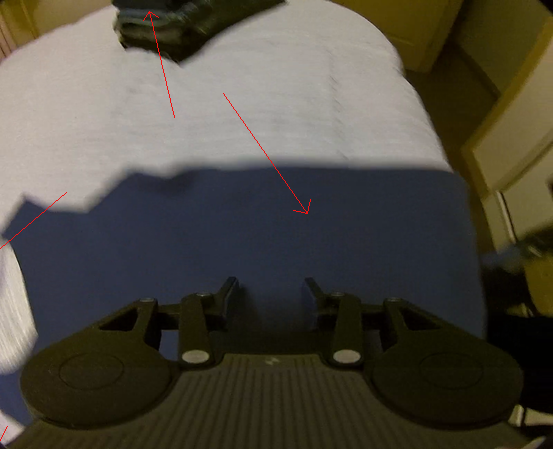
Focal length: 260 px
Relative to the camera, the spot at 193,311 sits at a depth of 94mm.
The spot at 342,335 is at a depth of 77mm.
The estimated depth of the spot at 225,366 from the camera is 63mm.
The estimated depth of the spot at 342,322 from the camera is 85mm.
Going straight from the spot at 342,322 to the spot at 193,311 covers 53mm.
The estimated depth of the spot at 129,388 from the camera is 49mm.
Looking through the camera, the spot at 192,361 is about 63mm away.
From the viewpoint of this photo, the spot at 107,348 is 61mm away.
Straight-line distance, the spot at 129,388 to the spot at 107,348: 18mm.
